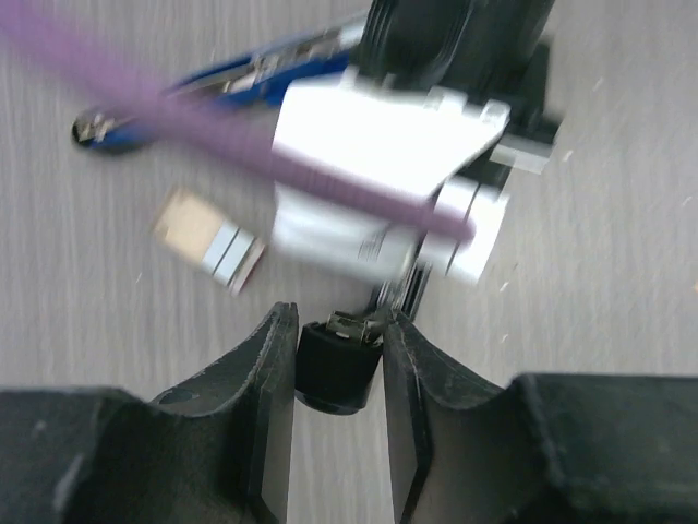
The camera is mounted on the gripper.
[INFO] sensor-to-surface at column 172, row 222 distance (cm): 31.6
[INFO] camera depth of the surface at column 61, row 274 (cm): 32.9
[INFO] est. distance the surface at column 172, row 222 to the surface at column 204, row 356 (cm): 10.2
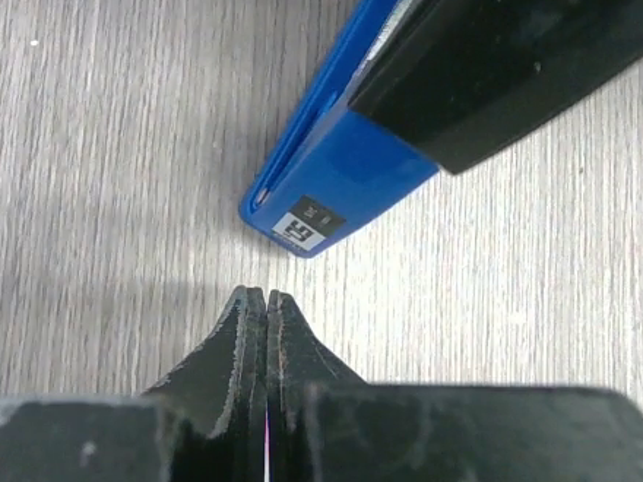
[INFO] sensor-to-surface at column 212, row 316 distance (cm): 19.7
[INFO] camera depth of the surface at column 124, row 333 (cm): 18.8
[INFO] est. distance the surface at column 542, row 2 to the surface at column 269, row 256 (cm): 14.0
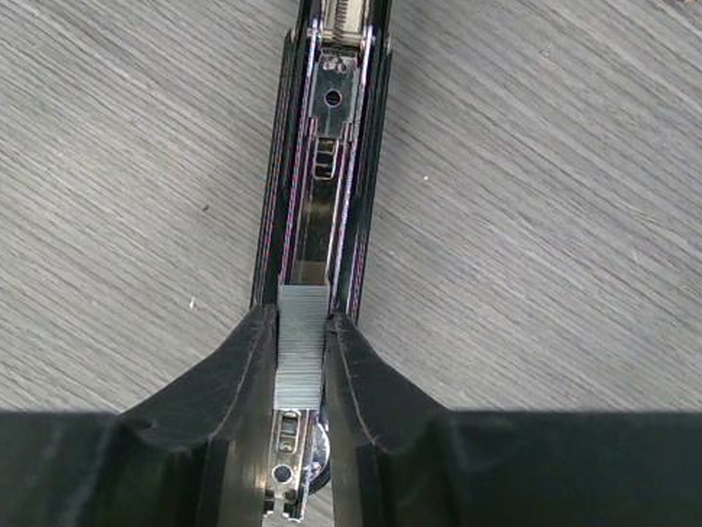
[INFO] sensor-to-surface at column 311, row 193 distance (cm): 15.1
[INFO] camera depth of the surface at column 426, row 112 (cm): 17.4
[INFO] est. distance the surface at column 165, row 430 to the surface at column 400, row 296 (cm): 12.1
